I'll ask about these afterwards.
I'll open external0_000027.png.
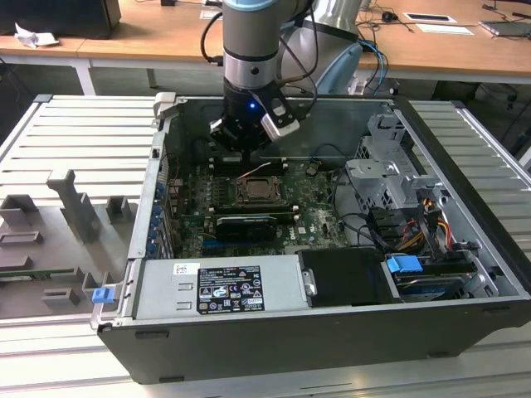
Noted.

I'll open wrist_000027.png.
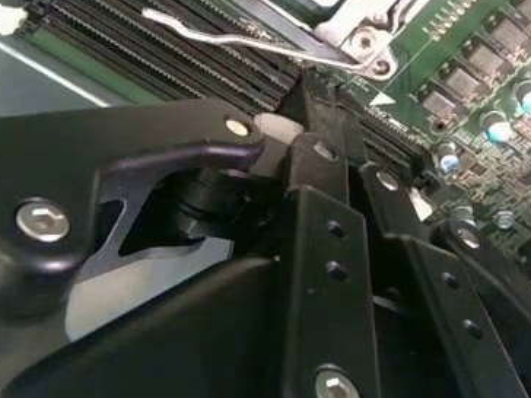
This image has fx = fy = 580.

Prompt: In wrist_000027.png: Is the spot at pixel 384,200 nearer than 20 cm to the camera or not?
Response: Yes

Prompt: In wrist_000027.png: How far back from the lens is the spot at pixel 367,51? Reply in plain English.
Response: Approximately 17.8 cm.

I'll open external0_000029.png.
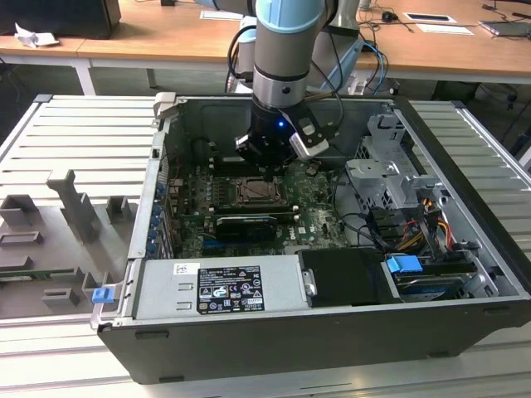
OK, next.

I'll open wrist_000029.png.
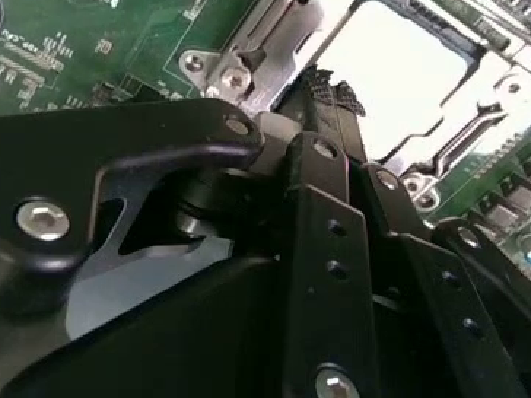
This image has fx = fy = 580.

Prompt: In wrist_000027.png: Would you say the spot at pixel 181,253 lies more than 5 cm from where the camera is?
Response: Yes

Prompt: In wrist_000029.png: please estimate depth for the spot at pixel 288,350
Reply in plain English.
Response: About 6.7 cm.

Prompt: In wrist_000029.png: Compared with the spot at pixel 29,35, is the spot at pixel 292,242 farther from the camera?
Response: No

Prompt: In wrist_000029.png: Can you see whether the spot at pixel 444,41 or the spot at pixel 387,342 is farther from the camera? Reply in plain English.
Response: The spot at pixel 444,41 is more distant.

